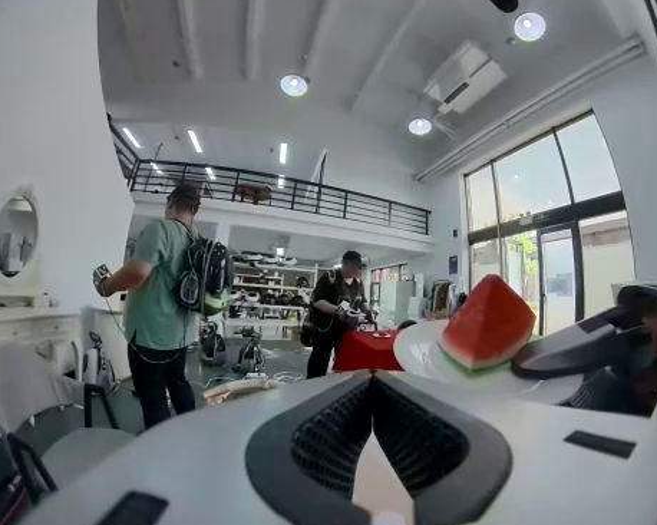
How far is it from the surface at column 291, row 376 over to the surface at column 267, row 261 (metres)?

2.69 m

Which of the surface at column 316, row 161 and the surface at column 352, row 131 is at the front, depth-wise?

The surface at column 352, row 131

Judging from the image, how far is the surface at column 261, row 230 from the surface at column 352, row 131 (metres)?

3.65 m

The surface at column 261, row 230 and the surface at column 291, row 376: which of them is farther from the lens?

The surface at column 261, row 230

Am I right that the surface at column 267, row 261 is closer to the camera than the surface at column 495, row 343, or not? (yes/no)

No

Looking at this photo, what's the depth of the surface at column 190, row 118 (metres)?

4.87 m

